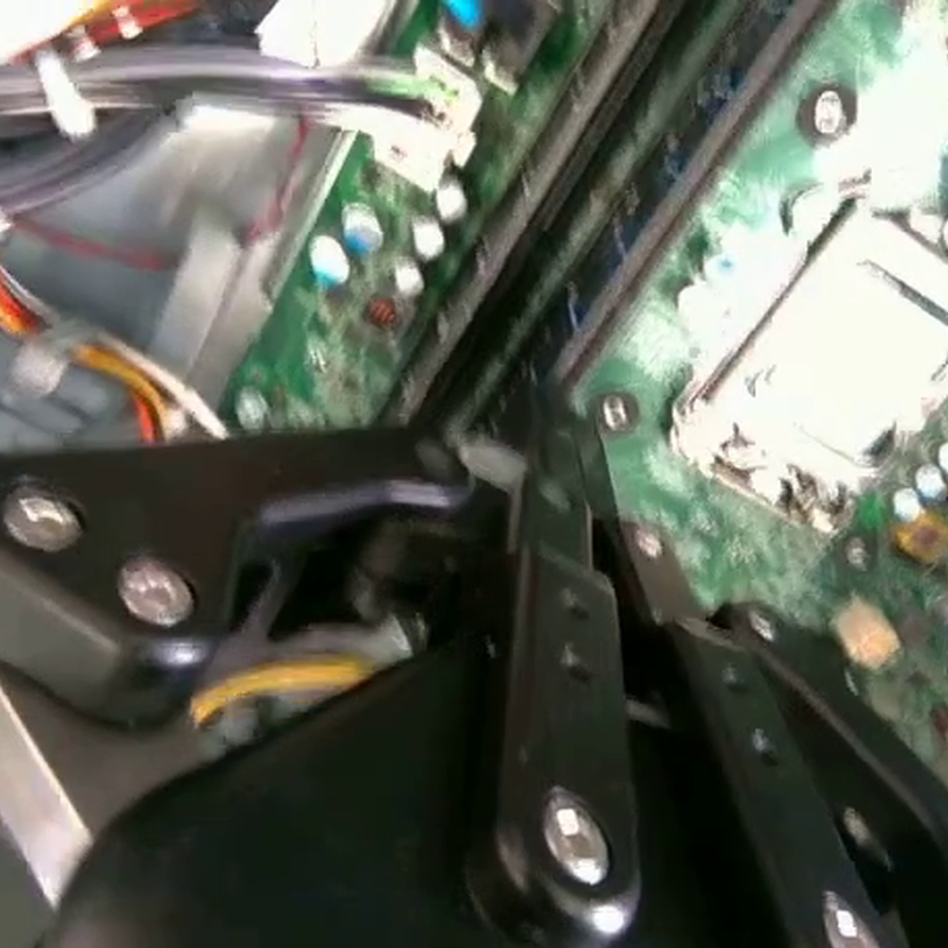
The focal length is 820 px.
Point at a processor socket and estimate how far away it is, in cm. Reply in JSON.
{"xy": [878, 326], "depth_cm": 17.6}
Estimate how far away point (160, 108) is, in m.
0.120
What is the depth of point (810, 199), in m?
0.167
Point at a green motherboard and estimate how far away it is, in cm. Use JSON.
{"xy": [870, 381], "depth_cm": 18.2}
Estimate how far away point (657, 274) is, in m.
0.175
